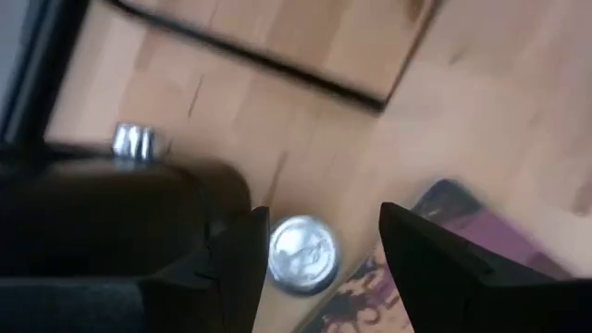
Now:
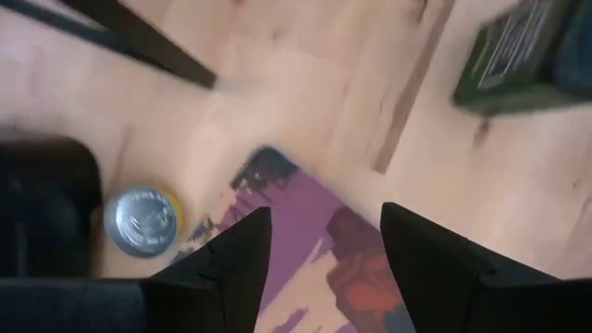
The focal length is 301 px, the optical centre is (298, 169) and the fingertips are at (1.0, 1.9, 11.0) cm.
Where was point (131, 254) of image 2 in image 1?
[286, 291]
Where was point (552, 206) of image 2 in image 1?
out of view
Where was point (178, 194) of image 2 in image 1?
[335, 228]
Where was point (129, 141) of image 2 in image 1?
[282, 168]
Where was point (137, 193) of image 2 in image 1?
[293, 224]
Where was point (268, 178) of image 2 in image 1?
[446, 215]
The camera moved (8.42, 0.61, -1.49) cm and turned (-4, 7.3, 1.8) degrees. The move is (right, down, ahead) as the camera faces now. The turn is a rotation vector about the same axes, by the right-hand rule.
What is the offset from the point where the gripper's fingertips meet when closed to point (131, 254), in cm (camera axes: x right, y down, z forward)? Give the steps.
In image 1: (286, 291)
Lens distortion: small
With the camera's turn undone = (286, 291) rotated by (4, -7.3, -1.8) degrees = (251, 269)
Disparity in x = 251 - 131 = 120 px
Pixels from centre = 251 - 298 = -47 px
Depth = (focal length * move right - pixels from centre * move ahead) / disparity = (301 * 8.42 - (-47) * (-1.49)) / 120 = (2534.42 - 70.03) / 120 = 2464.39 / 120 = 20.5 cm
Right of the camera: about -11.5 cm
Down from the camera: about 5.9 cm
Offset = (right, down, depth) - fingertips = (-11.5, 5.9, 20.5) - (1.0, 1.9, 11.0) = (-12.5, 4.0, 9.5) cm
Would closing now pinch that exact spot? no
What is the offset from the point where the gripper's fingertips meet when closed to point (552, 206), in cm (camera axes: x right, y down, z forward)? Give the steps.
In image 1: out of view, so can't triangulate
Depth: about 20.8 cm
Right of the camera: about 17.8 cm
Down from the camera: about 2.6 cm
Offset = (right, down, depth) - fingertips = (17.8, 2.6, 20.8) - (1.0, 1.9, 11.0) = (16.8, 0.7, 9.8) cm
Would closing now pinch that exact spot? no
